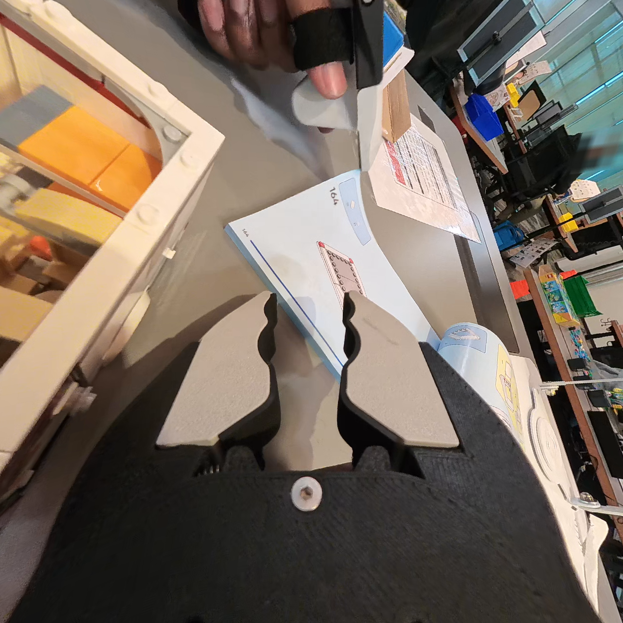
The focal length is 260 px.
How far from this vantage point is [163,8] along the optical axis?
18.1cm

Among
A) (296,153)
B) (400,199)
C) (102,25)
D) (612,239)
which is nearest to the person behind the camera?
(102,25)

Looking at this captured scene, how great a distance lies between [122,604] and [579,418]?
1656 millimetres

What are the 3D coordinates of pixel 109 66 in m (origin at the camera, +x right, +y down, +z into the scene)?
(-0.055, -0.067, 0.072)

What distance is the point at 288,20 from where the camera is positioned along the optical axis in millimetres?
166

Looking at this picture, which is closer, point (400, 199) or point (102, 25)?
point (102, 25)

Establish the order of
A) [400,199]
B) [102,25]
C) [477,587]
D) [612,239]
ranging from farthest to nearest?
[612,239]
[400,199]
[102,25]
[477,587]

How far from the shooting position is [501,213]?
342.8 centimetres

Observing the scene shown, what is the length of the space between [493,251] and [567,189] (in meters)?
3.749

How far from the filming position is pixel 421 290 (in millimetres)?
277

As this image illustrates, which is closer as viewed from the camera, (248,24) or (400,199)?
(248,24)

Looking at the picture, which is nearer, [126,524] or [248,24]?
[126,524]

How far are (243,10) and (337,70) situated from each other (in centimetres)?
6.7

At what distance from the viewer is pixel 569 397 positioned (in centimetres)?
116.2

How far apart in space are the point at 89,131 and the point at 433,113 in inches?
24.71

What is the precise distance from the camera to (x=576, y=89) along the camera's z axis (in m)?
4.354

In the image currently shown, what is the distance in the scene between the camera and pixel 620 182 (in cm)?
402.8

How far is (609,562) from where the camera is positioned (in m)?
1.012

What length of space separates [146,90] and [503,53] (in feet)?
6.693

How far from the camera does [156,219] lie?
66 mm

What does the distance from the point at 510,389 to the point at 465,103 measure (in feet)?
7.866

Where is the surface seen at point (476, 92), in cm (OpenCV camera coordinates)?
(113.1, -150.1, 179.5)

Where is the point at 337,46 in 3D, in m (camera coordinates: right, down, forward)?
(0.015, -0.152, 0.151)
